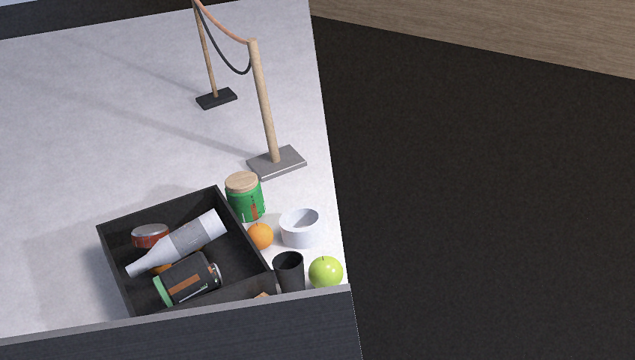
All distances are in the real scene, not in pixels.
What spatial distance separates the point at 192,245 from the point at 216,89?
839 mm

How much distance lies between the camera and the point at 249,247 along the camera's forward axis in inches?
88.71

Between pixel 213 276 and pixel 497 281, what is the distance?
67.11 inches

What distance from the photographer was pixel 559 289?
11.499ft

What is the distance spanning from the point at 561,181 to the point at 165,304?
7.641ft

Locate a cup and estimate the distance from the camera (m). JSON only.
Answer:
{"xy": [290, 271], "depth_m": 2.096}

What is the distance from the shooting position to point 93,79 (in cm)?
323.9

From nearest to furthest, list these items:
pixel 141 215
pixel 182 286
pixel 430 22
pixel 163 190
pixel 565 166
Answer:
pixel 182 286 < pixel 141 215 < pixel 163 190 < pixel 565 166 < pixel 430 22

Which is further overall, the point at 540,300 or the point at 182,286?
the point at 540,300

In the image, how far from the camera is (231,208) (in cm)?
236.1

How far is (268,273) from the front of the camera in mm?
2132

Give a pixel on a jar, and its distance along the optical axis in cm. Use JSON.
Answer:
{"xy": [186, 280], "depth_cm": 210.2}

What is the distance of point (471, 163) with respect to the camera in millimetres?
4245

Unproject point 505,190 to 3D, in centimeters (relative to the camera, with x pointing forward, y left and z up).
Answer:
(404.5, -74.1, -4.3)

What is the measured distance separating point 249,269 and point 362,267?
1.536 meters

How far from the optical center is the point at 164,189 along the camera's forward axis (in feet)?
8.592

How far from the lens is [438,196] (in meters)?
4.084

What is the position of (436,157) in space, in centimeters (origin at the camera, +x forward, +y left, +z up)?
(433.0, -50.2, 9.7)

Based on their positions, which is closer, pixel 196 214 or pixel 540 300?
pixel 196 214
